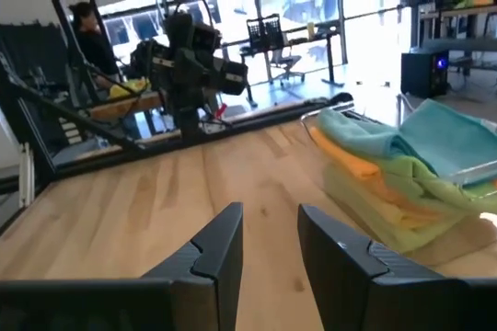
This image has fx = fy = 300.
1. The cloth at column 399, row 179: nearer than 500 millimeters to the end effector's fingertips?
(A) Yes (B) No
(A)
2. Sideways move to line up with the light blue towel at column 455, row 141, please.
(A) right 231 millimeters (B) left 231 millimeters
(A)
3. What's the camera's distance to the light blue towel at column 455, row 141?
(A) 349 millimeters (B) 560 millimeters
(A)
